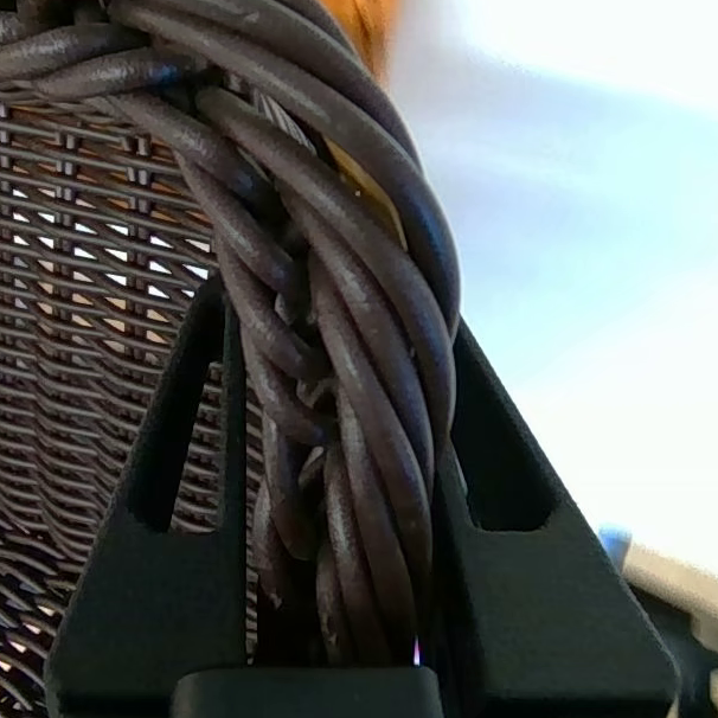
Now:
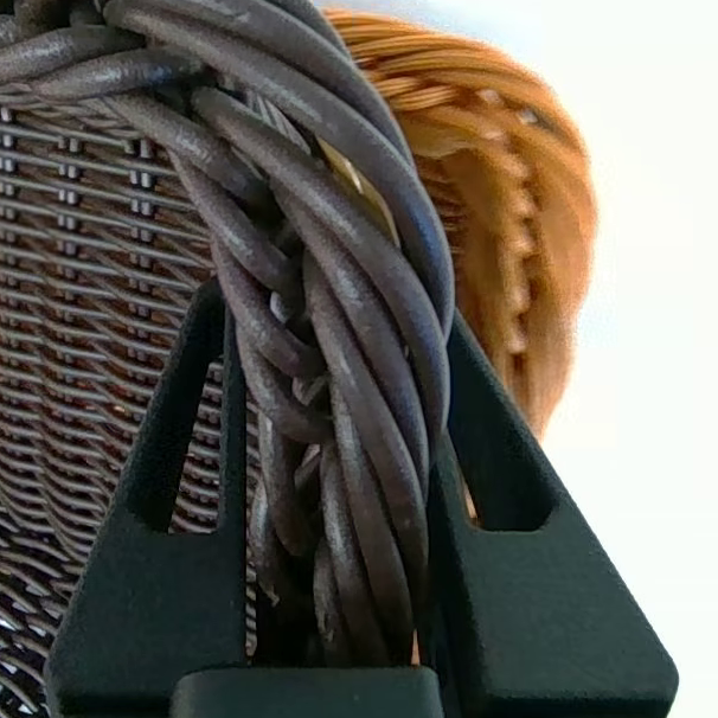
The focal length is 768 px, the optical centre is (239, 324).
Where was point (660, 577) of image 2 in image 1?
[548, 246]
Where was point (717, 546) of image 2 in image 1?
[592, 208]
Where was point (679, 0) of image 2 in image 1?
out of view
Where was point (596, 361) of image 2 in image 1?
[499, 44]
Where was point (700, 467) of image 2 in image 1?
[579, 133]
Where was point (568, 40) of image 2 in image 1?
out of view
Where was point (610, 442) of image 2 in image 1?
[509, 120]
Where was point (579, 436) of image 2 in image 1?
[485, 118]
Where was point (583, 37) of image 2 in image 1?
out of view
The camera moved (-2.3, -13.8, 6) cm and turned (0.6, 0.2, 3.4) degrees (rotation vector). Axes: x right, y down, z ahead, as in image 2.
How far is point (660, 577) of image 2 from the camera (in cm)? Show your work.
Match in image 1: (548, 246)
Lens distortion: small
Without the rotation = (548, 246) rotated by (-0.6, -0.2, -3.4) degrees = (540, 236)
Disparity in y = 236 - 577 = -341 px
Pixels from centre = 236 - 324 = -88 px
Depth = (focal length * move down - pixels from centre * move ahead) / disparity = (768 * (-13.8) - (-88) * 6) / (-341) = (-10598.4 - (-528)) / (-341) = -10070.4 / (-341) = 29.5 cm
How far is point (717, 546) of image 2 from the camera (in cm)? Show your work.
Match in image 1: (592, 208)
Lens distortion: small
Without the rotation = (592, 208) rotated by (-0.6, -0.2, -3.4) degrees = (581, 196)
Disparity in y = 196 - 546 = -350 px
Pixels from centre = 196 - 324 = -128 px
Depth = (focal length * move down - pixels from centre * move ahead) / disparity = (768 * (-13.8) - (-128) * 6) / (-350) = (-10598.4 - (-768)) / (-350) = -9830.4 / (-350) = 28.1 cm
